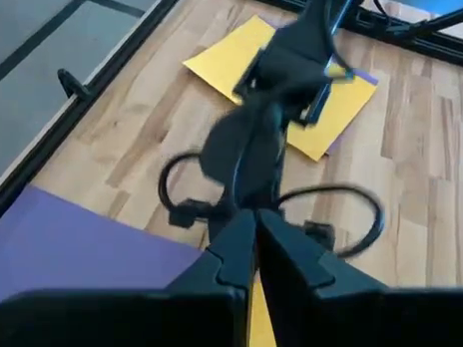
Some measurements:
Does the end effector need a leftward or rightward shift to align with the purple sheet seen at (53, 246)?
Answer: Relative to the gripper, the purple sheet seen at (53, 246) is on the left.
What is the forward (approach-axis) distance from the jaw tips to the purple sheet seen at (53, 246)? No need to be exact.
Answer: The gripper's remaining advance to be level with the purple sheet seen at (53, 246) is 27 centimetres.
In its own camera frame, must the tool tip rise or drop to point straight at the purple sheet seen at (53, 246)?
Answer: From the wrist cam's viewpoint, getting the tool on the purple sheet seen at (53, 246) means going down.
